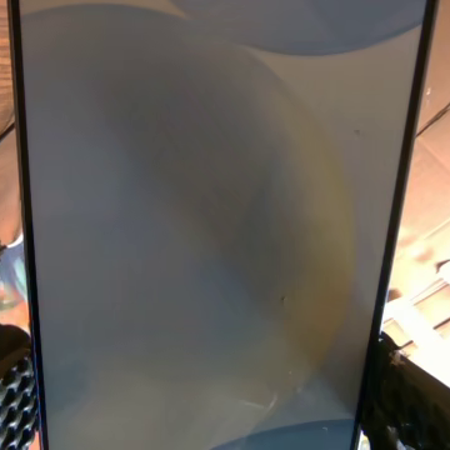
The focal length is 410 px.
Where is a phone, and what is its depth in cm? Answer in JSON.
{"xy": [215, 114], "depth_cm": 7.4}
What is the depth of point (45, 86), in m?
0.073
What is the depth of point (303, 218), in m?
0.080
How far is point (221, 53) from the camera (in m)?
0.071
